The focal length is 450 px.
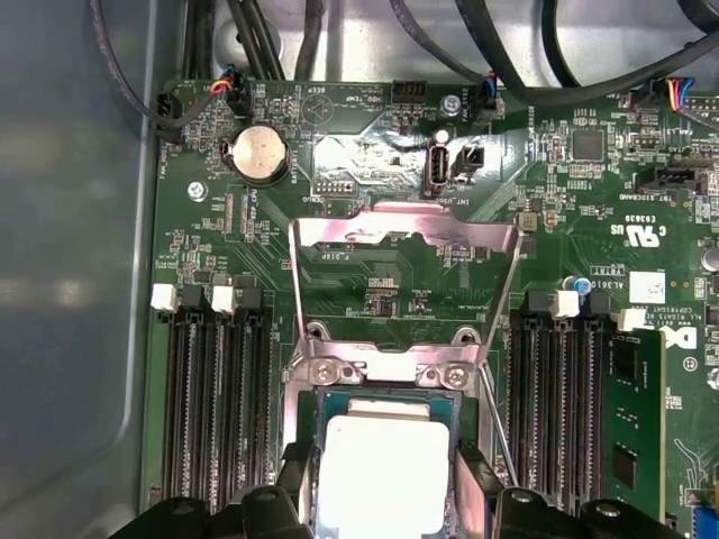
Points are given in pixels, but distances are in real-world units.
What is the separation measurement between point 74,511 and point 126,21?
0.157 m

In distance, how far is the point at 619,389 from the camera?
0.148 m

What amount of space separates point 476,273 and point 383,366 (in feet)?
0.159

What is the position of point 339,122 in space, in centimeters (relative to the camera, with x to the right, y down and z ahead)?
(-0.7, -5.7, 16.9)

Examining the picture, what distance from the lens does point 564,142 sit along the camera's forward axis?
167 millimetres

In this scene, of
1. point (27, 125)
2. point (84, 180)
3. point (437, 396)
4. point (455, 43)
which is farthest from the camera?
point (455, 43)

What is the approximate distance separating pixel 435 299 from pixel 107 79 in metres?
0.132

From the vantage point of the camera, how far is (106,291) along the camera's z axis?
0.143 metres

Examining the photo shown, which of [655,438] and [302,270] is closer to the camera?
[655,438]

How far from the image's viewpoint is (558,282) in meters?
0.164

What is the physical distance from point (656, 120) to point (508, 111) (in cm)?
5.6

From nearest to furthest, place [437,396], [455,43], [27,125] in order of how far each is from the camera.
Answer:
[27,125], [437,396], [455,43]

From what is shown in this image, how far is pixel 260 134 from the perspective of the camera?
163 mm

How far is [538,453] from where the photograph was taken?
158mm

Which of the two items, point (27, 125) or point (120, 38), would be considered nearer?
point (27, 125)

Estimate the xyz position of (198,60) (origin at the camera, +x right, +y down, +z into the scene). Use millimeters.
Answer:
(-67, -90, 186)

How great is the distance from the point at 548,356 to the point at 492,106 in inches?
3.60

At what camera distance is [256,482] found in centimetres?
16.1

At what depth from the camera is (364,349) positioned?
160 millimetres

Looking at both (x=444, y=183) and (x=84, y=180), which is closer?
(x=84, y=180)

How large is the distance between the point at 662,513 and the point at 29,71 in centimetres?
20.7

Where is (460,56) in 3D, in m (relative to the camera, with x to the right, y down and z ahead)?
(0.042, -0.090, 0.182)

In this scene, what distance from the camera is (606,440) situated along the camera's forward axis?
15.3 cm
